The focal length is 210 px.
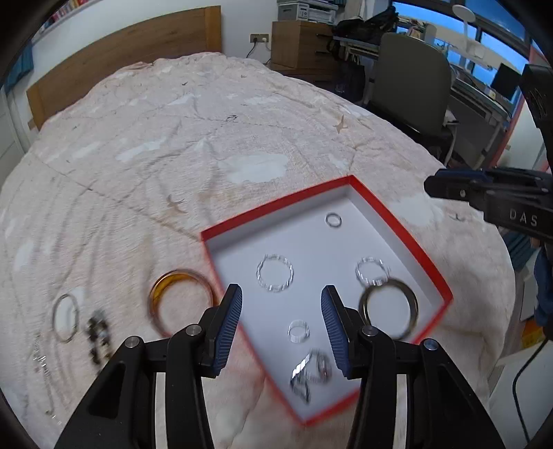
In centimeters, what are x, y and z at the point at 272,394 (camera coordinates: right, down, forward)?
(-0.7, 14.1, 15.1)

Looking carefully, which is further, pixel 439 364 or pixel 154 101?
pixel 154 101

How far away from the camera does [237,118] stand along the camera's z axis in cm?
43.5

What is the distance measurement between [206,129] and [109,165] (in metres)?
0.232

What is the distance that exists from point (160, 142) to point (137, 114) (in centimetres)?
31.3

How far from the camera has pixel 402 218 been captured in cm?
27.0

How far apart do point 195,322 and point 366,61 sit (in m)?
1.873

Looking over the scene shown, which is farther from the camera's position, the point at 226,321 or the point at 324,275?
the point at 324,275

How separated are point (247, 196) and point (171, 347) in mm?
234

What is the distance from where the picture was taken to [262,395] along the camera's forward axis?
0.490 ft

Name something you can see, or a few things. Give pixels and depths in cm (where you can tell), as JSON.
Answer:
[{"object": "dark bangle", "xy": [389, 309]}, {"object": "thin silver bangle", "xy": [66, 318]}, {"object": "red box", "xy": [401, 228], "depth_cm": 22.1}, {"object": "chain", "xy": [43, 366]}, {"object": "cluttered desk", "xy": [484, 97]}, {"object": "amber bangle", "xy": [180, 299]}]

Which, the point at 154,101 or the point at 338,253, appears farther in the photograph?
the point at 154,101

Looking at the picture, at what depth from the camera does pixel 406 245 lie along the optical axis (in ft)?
0.723

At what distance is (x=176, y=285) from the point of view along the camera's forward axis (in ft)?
0.655

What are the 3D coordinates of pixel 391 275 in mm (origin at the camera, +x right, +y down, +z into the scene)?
(130, 47, 224)

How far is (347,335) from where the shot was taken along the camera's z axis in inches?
2.94

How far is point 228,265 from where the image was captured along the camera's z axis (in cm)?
22.0

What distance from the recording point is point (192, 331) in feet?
0.239
